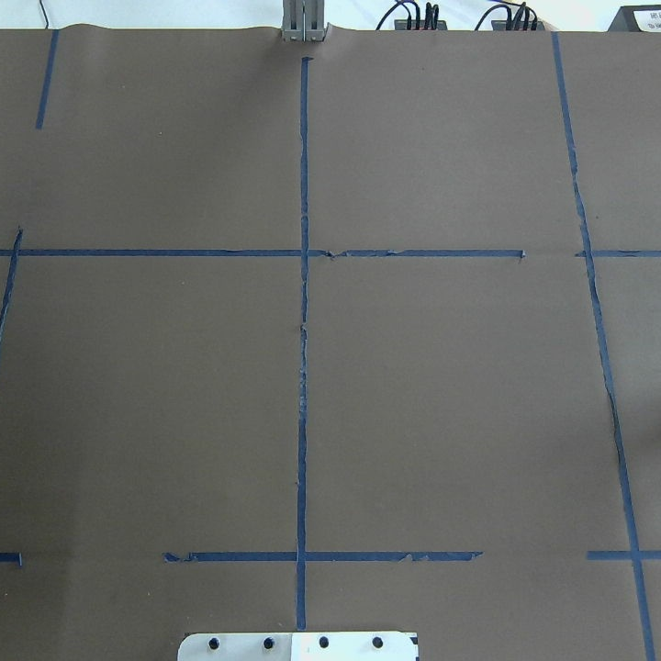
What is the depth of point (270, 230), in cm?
90.8
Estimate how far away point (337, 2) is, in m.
1.200
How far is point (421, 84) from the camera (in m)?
1.005
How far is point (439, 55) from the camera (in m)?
1.026
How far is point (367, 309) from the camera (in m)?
0.869
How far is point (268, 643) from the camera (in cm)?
70.7
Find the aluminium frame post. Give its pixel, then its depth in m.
(302, 20), 0.991 m
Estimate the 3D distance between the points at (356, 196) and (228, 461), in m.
0.416
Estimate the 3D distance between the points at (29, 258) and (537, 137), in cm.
76.2
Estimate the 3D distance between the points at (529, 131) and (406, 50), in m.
0.237
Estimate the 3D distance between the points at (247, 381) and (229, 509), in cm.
16.1
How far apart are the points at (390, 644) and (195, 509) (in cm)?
27.1
